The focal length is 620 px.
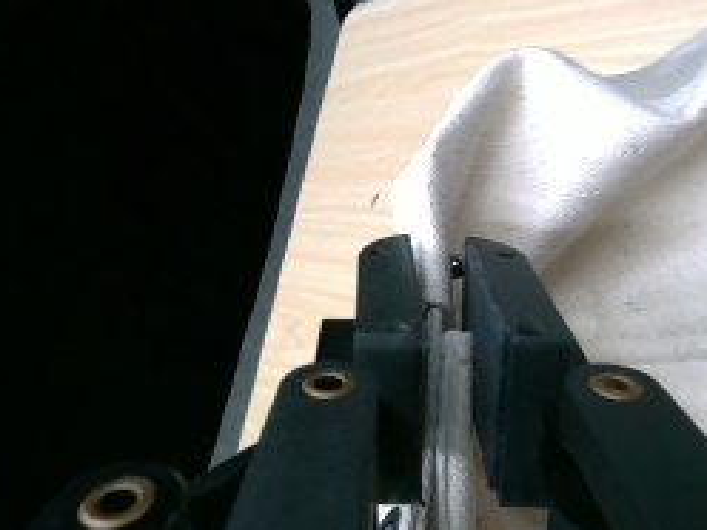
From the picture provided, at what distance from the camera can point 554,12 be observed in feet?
1.553

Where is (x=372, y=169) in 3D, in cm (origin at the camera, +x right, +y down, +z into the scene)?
(1.8, -8.9, 57.6)

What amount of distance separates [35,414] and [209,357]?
0.354m

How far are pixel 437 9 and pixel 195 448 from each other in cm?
108.1

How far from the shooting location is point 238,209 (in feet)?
4.628

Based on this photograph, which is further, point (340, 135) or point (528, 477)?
point (340, 135)

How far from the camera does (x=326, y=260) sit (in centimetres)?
59.1

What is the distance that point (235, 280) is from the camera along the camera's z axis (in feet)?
4.626

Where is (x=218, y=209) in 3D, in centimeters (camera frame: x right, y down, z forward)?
(-29.5, -12.3, 137.4)

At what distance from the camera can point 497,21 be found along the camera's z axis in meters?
0.512

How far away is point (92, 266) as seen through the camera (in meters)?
1.185

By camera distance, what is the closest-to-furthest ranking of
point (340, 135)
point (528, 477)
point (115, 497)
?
point (115, 497) → point (528, 477) → point (340, 135)

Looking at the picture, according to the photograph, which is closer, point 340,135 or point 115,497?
point 115,497

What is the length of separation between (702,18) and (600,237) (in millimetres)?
320

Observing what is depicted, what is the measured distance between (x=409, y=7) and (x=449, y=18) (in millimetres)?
60

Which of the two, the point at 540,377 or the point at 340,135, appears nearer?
the point at 540,377

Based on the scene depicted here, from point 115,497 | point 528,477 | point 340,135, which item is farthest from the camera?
point 340,135

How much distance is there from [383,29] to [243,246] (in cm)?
87.9

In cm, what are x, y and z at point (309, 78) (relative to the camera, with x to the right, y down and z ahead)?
(-11.0, -47.5, 156.7)

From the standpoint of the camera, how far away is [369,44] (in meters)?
0.622

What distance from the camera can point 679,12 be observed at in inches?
15.79

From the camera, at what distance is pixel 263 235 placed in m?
1.463

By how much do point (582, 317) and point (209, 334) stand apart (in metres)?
1.265
